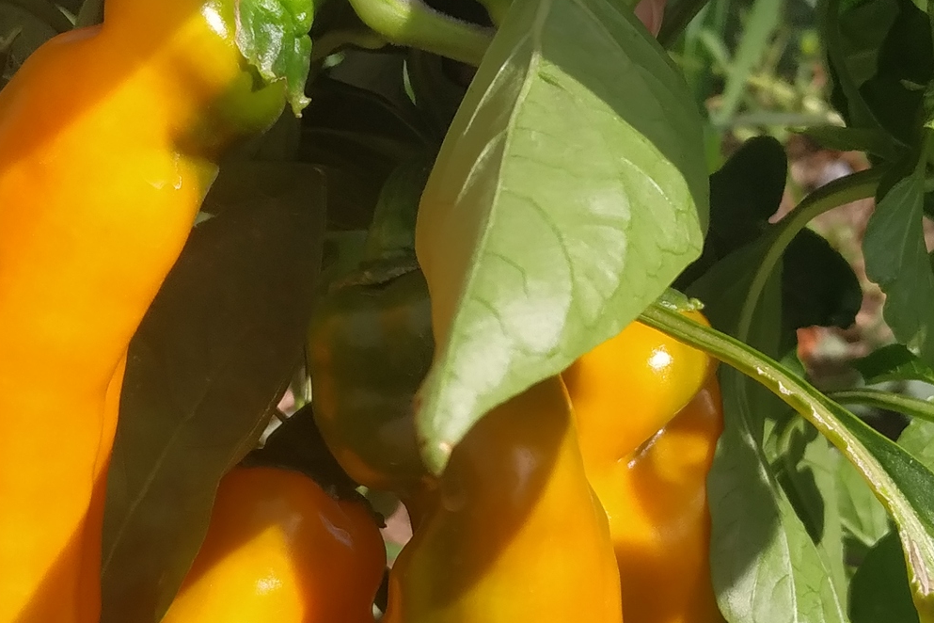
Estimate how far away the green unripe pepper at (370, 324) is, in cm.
21.9
